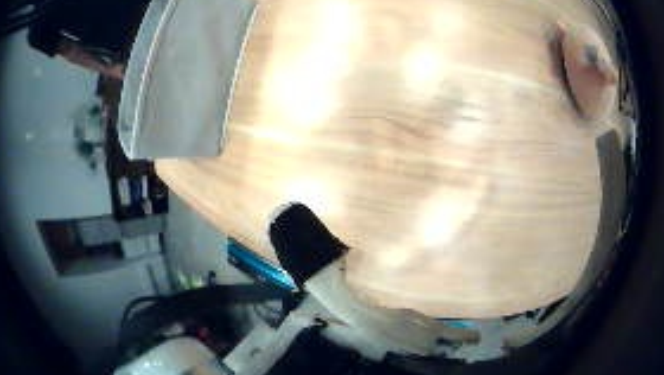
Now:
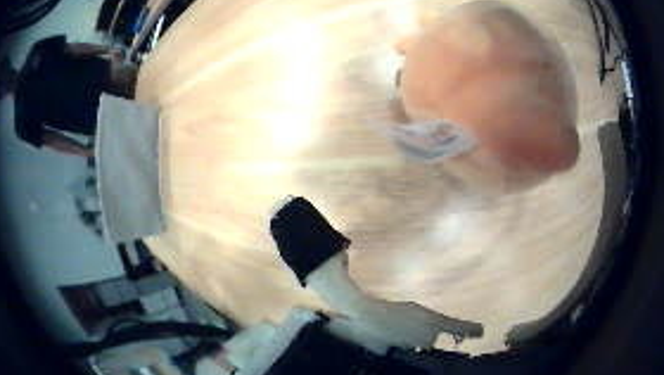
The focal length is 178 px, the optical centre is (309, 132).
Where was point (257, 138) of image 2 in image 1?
[456, 41]
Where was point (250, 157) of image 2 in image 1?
[446, 57]
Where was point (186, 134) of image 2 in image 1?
[317, 24]
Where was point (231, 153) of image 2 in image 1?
[416, 48]
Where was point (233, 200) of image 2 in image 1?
[410, 101]
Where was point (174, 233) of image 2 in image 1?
[236, 159]
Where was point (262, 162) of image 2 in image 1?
[462, 64]
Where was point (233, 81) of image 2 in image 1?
out of view
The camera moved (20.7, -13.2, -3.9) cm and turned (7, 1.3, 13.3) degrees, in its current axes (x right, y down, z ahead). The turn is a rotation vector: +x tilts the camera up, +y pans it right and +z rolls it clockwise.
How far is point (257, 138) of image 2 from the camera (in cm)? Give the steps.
Same point in image 1: (456, 41)
Lens distortion: too large to triangulate
Depth ≈ 21.4 cm
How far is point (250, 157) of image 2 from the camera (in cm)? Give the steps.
Same point in image 1: (446, 57)
Lens distortion: too large to triangulate
Depth ≈ 21.8 cm
